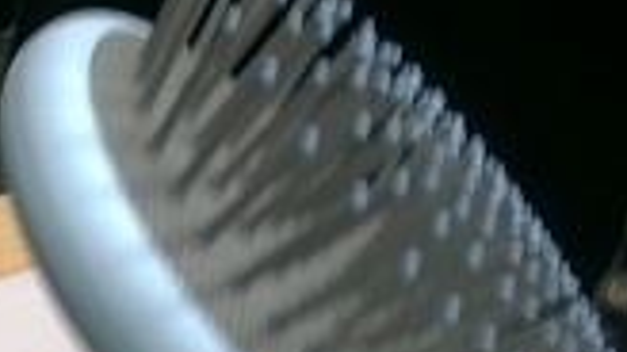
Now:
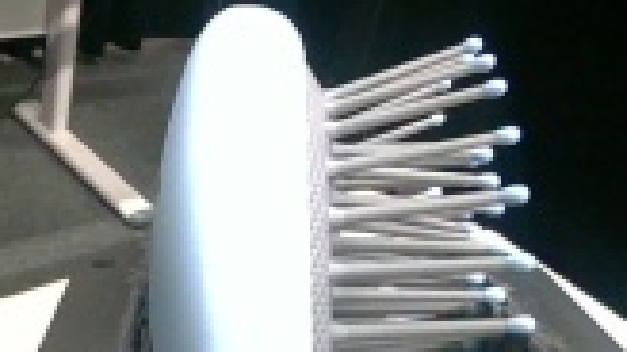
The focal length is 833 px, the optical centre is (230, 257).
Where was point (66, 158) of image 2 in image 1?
out of view
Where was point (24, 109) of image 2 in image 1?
out of view
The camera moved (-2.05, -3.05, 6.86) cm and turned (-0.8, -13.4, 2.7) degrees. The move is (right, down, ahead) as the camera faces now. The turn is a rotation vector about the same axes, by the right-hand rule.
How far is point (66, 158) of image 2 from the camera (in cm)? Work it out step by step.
Same point in image 1: out of view, so can't triangulate
Depth by eye ≈ 178.7 cm
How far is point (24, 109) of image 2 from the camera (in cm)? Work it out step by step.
Same point in image 1: out of view, so can't triangulate
Depth by eye ≈ 191.5 cm
